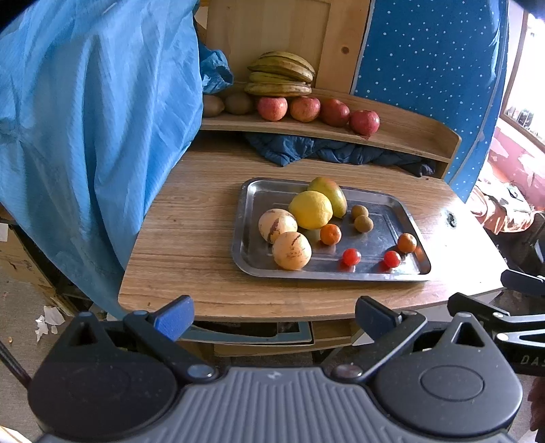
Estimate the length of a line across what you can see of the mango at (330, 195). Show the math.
True size: about 7.3 cm
Endpoints: (313, 179), (346, 211)
Size in pixels = sqrt((346 - 313)^2 + (211 - 179)^2) = 46 px
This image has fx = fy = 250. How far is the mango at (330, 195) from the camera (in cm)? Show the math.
Distance from the camera = focal length * true size / size in pixels = 250 * 7.3 / 46 = 39.7 cm
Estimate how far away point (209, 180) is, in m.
0.437
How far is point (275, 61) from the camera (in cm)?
43.1
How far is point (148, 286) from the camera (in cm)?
27.1
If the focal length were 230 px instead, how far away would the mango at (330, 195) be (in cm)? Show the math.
Distance from the camera = focal length * true size / size in pixels = 230 * 7.3 / 46 = 36.5 cm
